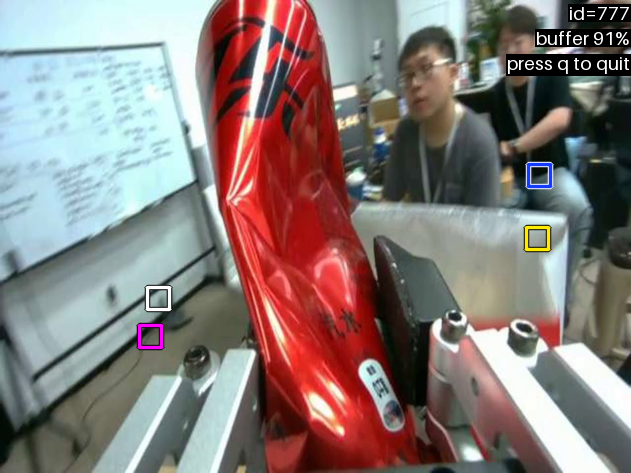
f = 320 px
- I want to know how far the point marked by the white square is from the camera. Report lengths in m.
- The depth of the point marked by the white square is 2.72m.
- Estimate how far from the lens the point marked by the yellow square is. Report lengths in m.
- The point marked by the yellow square has a depth from the camera of 0.40m.
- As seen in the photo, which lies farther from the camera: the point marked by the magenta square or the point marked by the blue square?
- Ranking the point marked by the magenta square and the point marked by the blue square by depth, the farther comes out as the point marked by the magenta square.
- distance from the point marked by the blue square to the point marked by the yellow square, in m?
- The actual distance between the point marked by the blue square and the point marked by the yellow square is close to 1.68m.
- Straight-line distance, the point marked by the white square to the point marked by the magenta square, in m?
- The distance of the point marked by the white square from the point marked by the magenta square is about 0.24m.
